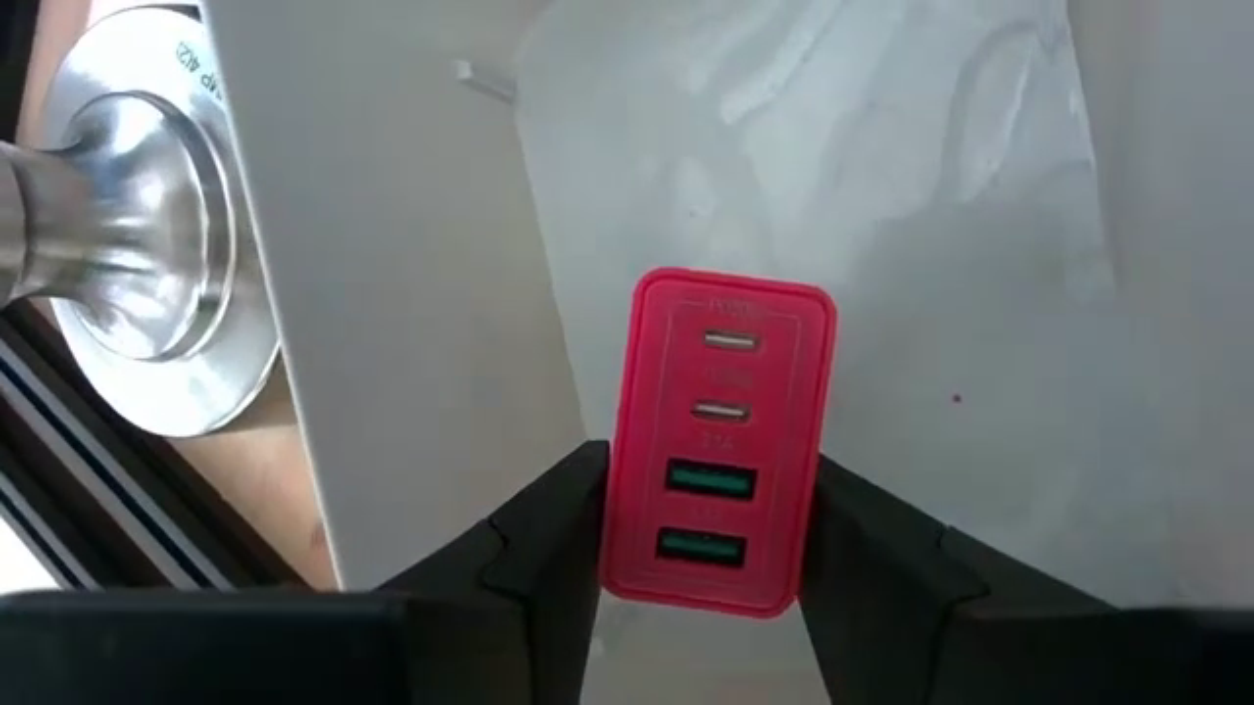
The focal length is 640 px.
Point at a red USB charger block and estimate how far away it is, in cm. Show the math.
Location: (716, 423)
Endpoints: (692, 607), (739, 276)
Apparent size = √((739 - 692)² + (607 - 276)²) = 334 px
Real size ≈ 4.6 cm
Depth = focal length × real size / apparent size = 640 × 4.6 / 334 = 8.8 cm
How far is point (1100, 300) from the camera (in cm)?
12.6
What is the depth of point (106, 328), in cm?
18.2
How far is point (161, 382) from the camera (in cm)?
19.0
